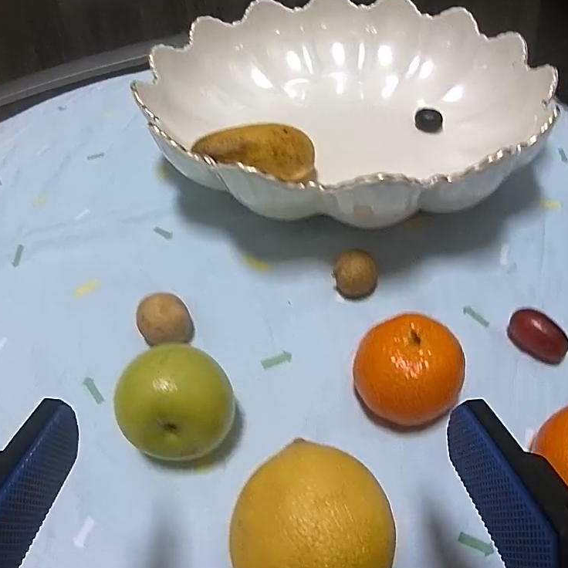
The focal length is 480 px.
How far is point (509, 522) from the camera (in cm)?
7.3
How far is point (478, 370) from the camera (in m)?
0.201
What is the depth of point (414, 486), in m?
0.170
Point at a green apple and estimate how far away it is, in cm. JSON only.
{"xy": [174, 403], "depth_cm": 16.6}
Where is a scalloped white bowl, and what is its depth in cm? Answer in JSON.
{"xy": [448, 191], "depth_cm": 21.4}
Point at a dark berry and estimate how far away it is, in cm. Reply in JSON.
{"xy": [428, 119], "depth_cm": 31.4}
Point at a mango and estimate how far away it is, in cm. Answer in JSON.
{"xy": [261, 150], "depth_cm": 25.7}
